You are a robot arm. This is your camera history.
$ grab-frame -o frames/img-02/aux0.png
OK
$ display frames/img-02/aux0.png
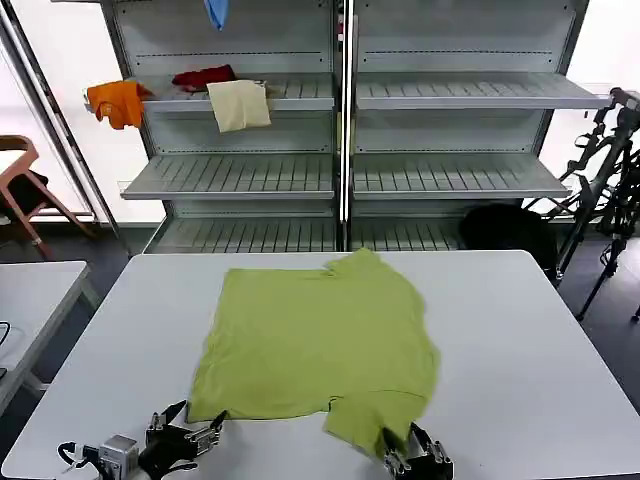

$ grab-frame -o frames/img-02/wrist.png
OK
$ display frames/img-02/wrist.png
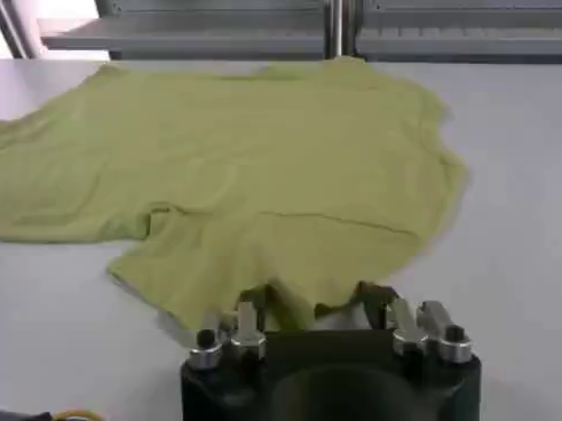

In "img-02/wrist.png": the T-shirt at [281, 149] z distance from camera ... 39 cm
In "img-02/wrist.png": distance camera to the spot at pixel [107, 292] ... 26 cm
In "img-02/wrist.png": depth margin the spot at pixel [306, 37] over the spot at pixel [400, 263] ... 81 cm
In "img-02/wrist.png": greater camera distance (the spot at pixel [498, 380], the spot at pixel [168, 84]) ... the spot at pixel [168, 84]
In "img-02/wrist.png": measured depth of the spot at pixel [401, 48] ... 100 cm
